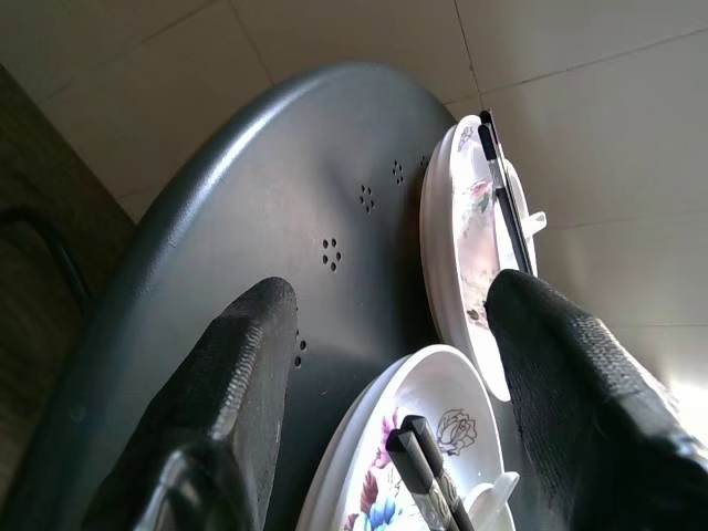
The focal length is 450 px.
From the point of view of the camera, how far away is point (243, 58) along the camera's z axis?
565mm

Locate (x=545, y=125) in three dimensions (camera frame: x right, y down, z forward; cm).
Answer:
(21.9, -14.9, 49.0)

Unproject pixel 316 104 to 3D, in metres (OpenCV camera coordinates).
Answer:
(-0.017, -0.079, 0.227)

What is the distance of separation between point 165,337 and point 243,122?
0.305 ft

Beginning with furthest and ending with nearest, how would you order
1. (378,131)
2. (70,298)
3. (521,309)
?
(70,298), (378,131), (521,309)

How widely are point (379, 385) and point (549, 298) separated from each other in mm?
137

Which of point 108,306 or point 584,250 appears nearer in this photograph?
point 108,306

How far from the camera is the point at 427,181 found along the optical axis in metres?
0.310

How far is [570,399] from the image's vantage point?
0.211 feet

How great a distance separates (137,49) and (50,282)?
0.422 meters

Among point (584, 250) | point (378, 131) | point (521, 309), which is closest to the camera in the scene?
point (521, 309)

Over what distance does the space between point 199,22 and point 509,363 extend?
1.974 feet

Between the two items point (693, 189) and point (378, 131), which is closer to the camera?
point (378, 131)

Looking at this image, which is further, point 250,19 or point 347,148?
point 250,19

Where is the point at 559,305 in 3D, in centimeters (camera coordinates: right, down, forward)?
(3.6, 0.8, 7.6)

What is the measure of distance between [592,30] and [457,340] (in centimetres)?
33.9

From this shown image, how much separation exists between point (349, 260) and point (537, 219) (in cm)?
22.1

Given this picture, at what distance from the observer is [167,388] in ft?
0.205

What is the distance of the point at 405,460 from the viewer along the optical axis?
0.528 ft

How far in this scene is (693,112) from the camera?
43.4 centimetres

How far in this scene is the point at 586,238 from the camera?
0.573 metres

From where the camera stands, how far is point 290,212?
0.658ft

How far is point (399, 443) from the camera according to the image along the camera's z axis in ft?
0.523
